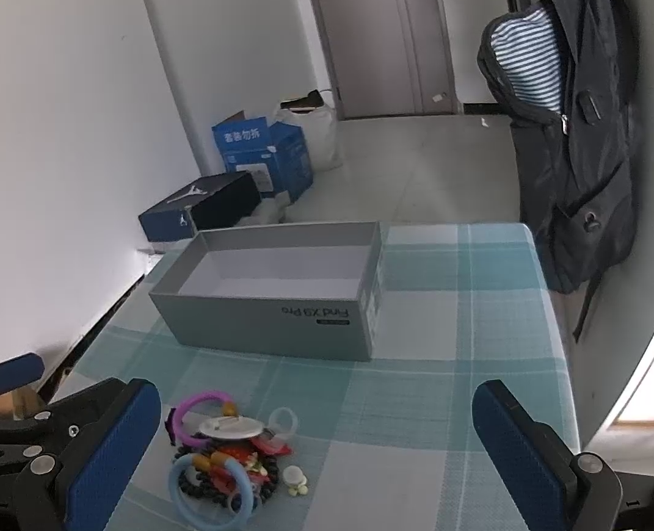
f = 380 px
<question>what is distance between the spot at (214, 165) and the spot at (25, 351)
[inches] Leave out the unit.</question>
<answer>40.8</answer>
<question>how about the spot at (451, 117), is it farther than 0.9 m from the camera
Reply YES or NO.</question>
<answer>YES.</answer>
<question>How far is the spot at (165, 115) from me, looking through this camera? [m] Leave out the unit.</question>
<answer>1.194</answer>
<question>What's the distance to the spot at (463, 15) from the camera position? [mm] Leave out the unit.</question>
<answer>1792</answer>
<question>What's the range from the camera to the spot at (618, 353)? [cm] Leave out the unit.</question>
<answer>40.9</answer>
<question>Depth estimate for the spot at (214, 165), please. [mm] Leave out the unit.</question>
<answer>1488</answer>
